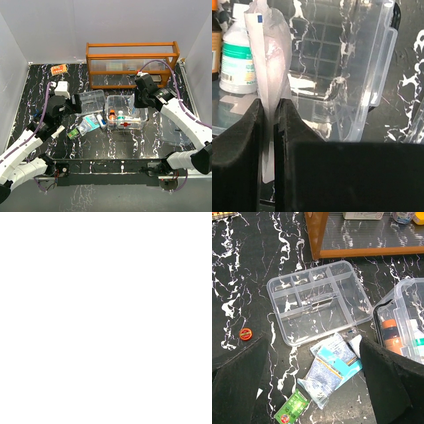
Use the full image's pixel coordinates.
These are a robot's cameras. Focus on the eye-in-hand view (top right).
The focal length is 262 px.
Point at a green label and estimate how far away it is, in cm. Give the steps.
Pixel: (237, 62)
Endpoints: (237, 84), (241, 46)
Size in the image = sqrt((241 - 237)**2 + (84 - 46)**2) = 38 px
Physical size ~ 4.3 cm
Distance from the camera = focal length * physical size / size in the image = 262 * 4.3 / 38 = 29.6 cm
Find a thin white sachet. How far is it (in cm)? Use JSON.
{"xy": [269, 39], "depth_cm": 13.6}
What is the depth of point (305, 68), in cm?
32.7
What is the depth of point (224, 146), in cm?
7.8
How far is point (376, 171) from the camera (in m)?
0.032
